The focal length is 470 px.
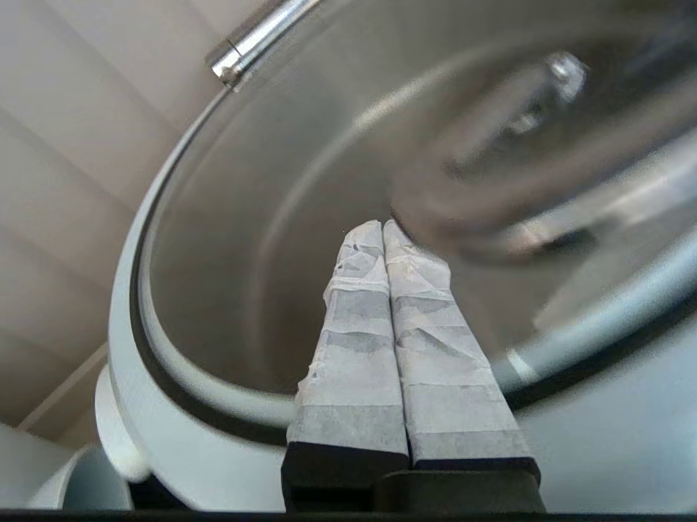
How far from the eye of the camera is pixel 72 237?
0.372 meters

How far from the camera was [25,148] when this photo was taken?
326mm

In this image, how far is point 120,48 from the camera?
1.054 feet

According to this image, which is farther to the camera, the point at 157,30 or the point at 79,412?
the point at 79,412

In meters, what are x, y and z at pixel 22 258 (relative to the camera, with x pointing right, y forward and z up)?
(-0.254, 0.362, 0.002)

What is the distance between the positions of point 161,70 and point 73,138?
80 millimetres

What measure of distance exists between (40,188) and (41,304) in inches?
4.12

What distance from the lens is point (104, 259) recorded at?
1.287 feet

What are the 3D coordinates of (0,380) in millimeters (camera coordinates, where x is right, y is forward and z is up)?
(-304, 404, -105)

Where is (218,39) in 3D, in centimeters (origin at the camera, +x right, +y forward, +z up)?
(-9.6, 34.7, 16.3)

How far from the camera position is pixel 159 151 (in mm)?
368

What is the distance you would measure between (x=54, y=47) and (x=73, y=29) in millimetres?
17

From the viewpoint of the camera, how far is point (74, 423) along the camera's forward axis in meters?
0.391

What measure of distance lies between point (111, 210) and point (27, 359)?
0.159m

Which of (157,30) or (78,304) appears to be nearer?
(157,30)

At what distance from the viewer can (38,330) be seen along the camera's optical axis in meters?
0.397

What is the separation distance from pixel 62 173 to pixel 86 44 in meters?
0.094

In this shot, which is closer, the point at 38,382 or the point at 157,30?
the point at 157,30

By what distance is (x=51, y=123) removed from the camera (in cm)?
32.5

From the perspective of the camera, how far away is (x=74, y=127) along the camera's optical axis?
0.333 meters

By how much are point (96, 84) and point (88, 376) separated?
248mm
